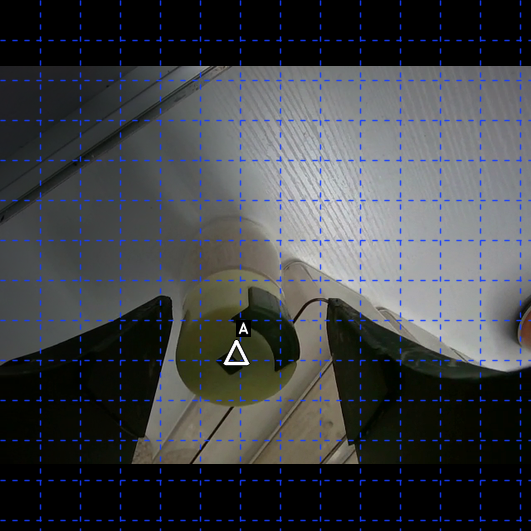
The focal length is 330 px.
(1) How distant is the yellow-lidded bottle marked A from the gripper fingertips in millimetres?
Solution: around 36 millimeters
